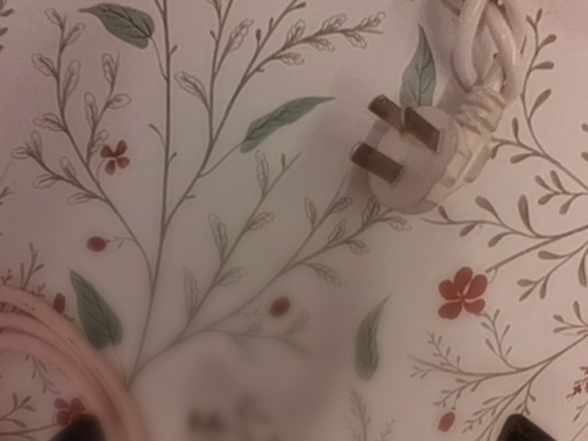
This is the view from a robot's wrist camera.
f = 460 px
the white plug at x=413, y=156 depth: 0.13 m.
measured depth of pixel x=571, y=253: 0.15 m.
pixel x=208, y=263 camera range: 0.16 m.
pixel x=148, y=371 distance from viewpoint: 0.16 m.
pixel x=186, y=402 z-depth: 0.16 m.
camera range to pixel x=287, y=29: 0.15 m.
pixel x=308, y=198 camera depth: 0.15 m.
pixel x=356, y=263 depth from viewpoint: 0.16 m.
